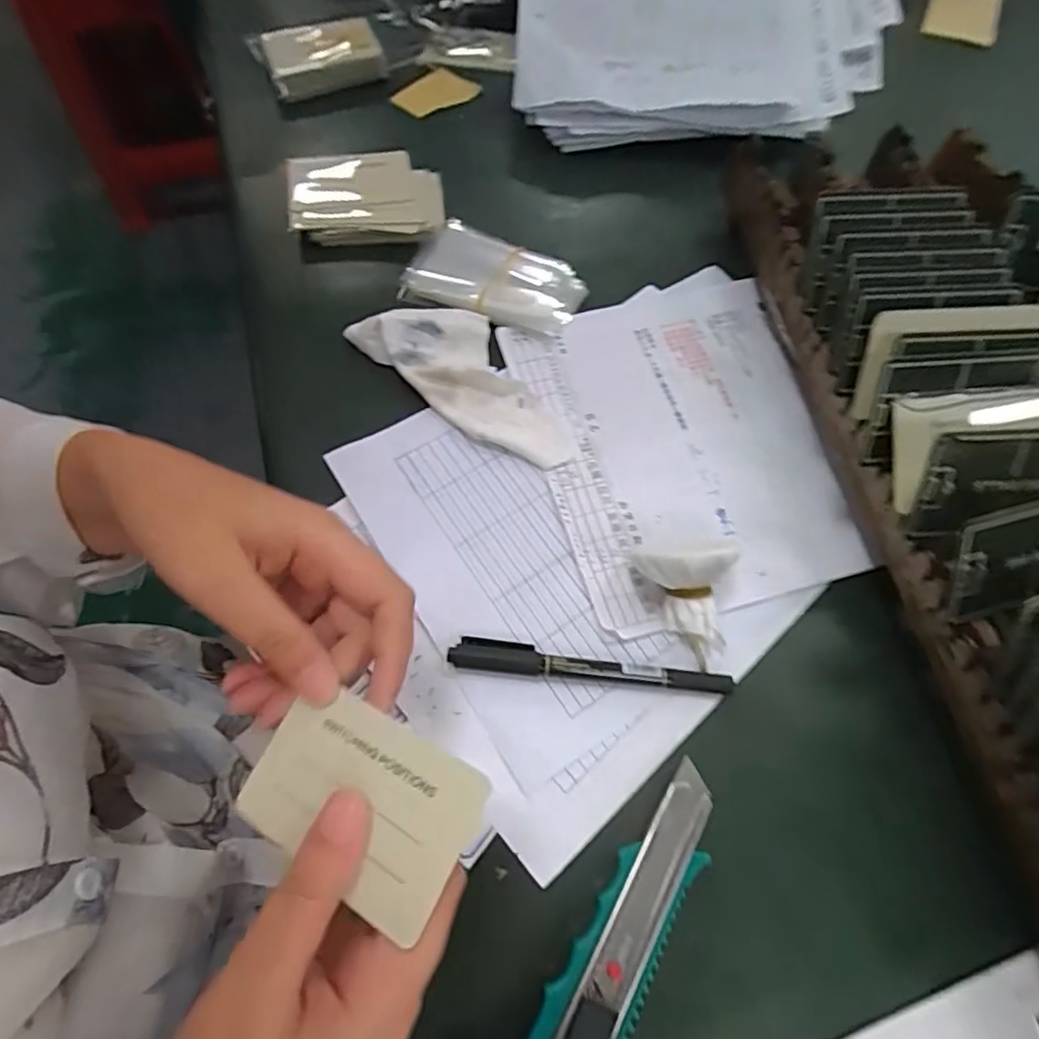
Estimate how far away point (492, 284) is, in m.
0.396
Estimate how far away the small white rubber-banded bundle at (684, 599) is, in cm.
29.4
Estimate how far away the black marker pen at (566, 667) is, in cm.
29.9
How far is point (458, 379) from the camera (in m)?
0.360
